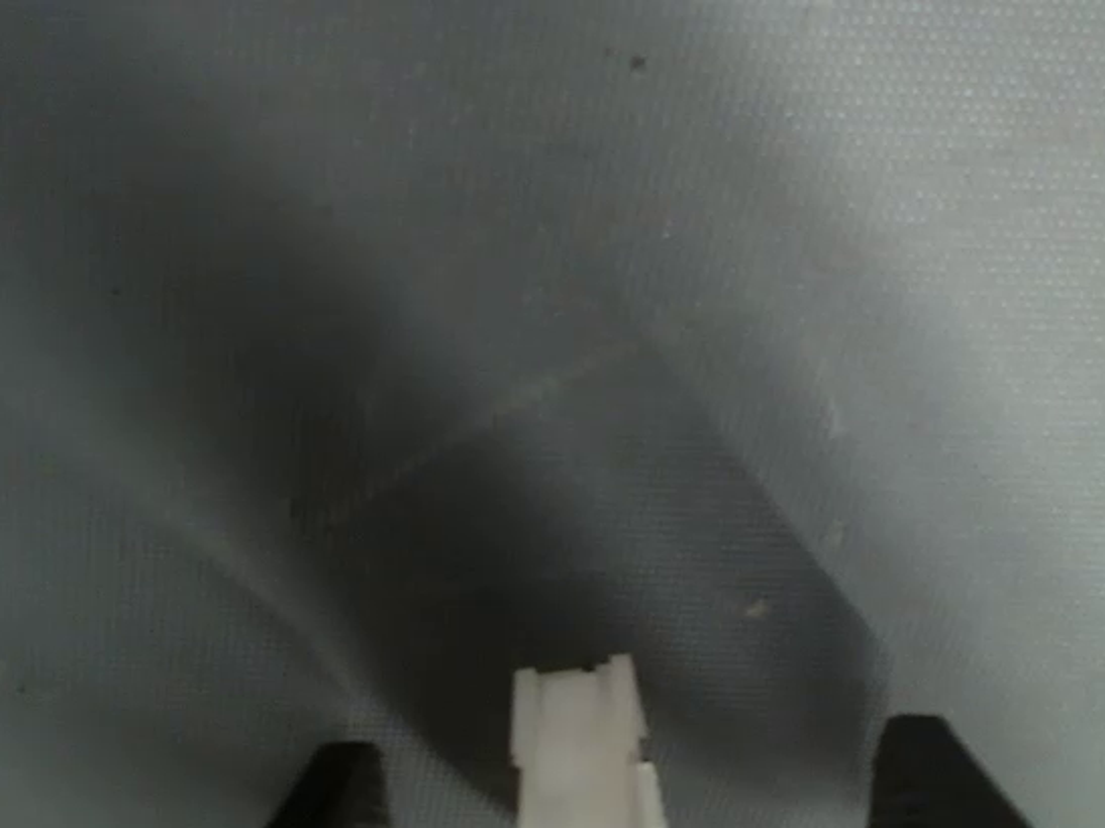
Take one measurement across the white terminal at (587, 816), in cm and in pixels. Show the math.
Actual size ≈ 1.3 cm
Opposite edges: (517, 822), (664, 810)
Size in pixels = √((664 − 517)² + (822 − 810)²) = 147 px
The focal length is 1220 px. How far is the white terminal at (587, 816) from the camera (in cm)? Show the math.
Depth = focal length × actual size / size in pixels = 1220 × 1.3 / 147 = 10.8 cm
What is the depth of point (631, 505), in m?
0.11
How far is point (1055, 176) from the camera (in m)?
0.10
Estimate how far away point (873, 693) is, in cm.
12.3
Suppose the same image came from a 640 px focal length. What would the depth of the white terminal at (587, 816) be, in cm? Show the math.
Depth = focal length × actual size / size in pixels = 640 × 1.3 / 147 = 5.7 cm
